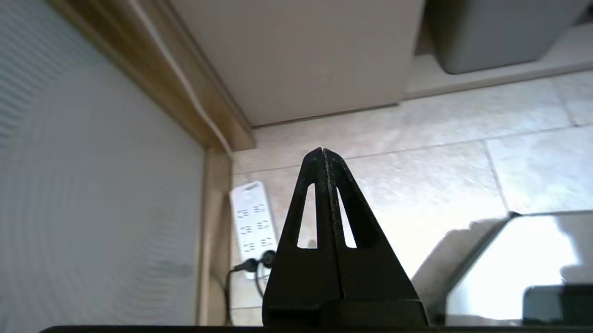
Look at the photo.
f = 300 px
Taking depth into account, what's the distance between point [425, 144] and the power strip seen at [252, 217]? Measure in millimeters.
460 mm.
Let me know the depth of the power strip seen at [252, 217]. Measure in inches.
28.8 in.
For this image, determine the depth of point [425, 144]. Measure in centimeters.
74.0 cm.
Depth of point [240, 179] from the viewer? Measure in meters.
0.802 m.
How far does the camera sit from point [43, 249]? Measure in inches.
12.4 in.
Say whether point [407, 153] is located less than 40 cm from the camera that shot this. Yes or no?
No.
